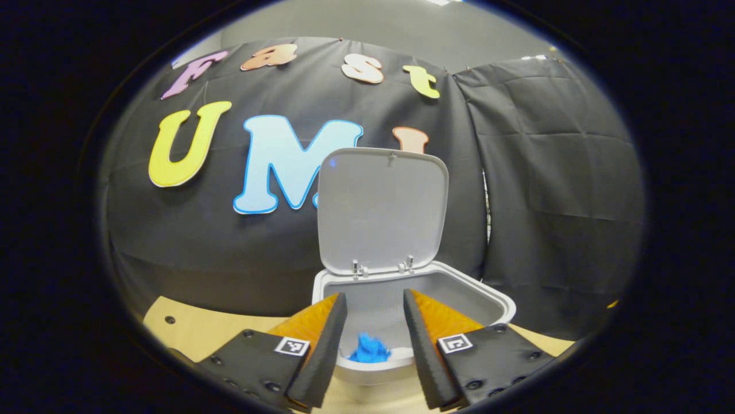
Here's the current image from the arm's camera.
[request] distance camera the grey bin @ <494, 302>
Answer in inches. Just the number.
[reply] 6.3
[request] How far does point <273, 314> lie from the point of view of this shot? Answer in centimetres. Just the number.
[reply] 44.1
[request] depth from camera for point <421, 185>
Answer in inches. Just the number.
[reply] 10.9
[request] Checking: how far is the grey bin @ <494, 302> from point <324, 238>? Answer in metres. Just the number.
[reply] 0.247
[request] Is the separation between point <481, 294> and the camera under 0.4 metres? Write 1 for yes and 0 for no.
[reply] 1
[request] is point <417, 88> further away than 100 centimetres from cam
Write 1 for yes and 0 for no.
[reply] 0
